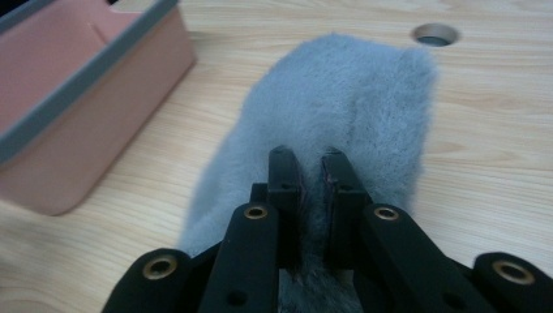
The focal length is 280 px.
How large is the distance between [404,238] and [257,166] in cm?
7.3

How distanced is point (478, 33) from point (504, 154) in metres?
0.18

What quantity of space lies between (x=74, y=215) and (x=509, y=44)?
457mm

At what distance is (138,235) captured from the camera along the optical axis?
8.85 inches

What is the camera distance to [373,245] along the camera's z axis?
0.06 metres

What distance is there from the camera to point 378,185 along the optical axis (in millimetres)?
104

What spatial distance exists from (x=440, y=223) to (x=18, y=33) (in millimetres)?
478

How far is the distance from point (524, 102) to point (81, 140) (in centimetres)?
38.3

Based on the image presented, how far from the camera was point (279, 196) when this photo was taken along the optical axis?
3.13 inches

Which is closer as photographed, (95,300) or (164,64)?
(95,300)

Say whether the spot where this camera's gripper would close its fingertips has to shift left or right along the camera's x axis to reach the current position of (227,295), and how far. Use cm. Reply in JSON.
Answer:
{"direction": "left", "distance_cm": 1.7}

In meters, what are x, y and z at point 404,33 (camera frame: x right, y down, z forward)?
(0.155, -0.148, 0.338)

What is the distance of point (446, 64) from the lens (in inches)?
11.56

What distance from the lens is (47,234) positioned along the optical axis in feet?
0.78

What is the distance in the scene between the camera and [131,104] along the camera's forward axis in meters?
0.28

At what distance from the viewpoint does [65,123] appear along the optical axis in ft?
0.71

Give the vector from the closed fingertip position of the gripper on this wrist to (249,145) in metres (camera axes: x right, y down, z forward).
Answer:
(-0.021, -0.011, 0.018)

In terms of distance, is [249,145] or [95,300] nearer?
[249,145]

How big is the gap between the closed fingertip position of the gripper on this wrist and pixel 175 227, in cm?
15.1

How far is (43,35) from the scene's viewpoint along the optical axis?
35.3cm

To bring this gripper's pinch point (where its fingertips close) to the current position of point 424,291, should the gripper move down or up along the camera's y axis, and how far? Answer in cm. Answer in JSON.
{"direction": "down", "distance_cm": 1.6}

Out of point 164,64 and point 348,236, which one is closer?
point 348,236

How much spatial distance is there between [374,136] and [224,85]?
0.827ft

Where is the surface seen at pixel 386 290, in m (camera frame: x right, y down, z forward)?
(0.022, 0.027, 0.057)

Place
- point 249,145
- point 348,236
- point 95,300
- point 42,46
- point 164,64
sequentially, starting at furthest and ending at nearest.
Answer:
point 42,46 → point 164,64 → point 95,300 → point 249,145 → point 348,236

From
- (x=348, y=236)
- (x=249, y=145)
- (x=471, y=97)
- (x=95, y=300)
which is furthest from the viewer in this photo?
(x=471, y=97)

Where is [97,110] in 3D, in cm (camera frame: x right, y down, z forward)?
(-15.3, -3.9, 24.1)
